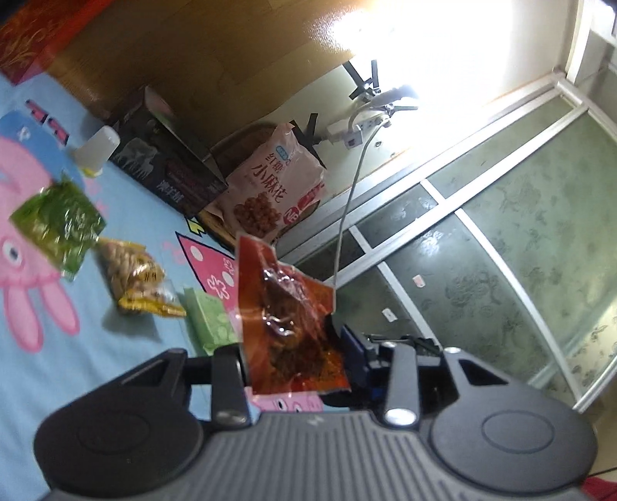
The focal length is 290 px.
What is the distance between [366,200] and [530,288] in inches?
21.97

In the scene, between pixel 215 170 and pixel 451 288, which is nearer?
pixel 215 170

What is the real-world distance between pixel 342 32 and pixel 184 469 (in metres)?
0.601

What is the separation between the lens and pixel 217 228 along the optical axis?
1.637 feet

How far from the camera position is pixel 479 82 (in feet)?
2.278

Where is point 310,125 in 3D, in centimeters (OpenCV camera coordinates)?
(-1.2, -30.7, 58.7)

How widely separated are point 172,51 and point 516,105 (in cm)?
114.9

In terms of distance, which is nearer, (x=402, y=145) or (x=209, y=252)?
(x=209, y=252)

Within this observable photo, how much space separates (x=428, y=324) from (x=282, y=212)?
45.3cm

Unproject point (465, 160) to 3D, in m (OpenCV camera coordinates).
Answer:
(0.488, -0.338, 0.803)

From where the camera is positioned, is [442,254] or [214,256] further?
[442,254]

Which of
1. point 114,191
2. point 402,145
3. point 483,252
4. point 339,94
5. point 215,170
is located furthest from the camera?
point 402,145

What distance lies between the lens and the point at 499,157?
0.764 m

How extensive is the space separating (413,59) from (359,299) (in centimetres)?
64.2

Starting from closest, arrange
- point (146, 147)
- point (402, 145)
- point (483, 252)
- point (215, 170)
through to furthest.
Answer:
point (146, 147), point (215, 170), point (483, 252), point (402, 145)

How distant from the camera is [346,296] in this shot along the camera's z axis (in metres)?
0.773

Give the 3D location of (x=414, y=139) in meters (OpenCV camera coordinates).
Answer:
(0.310, -0.393, 0.807)

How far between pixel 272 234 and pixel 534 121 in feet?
3.461

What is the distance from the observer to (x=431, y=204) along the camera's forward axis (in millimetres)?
798

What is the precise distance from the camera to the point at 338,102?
56.6 cm

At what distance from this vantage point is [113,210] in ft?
0.797

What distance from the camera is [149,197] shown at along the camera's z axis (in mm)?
336

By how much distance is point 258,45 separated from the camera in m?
0.360
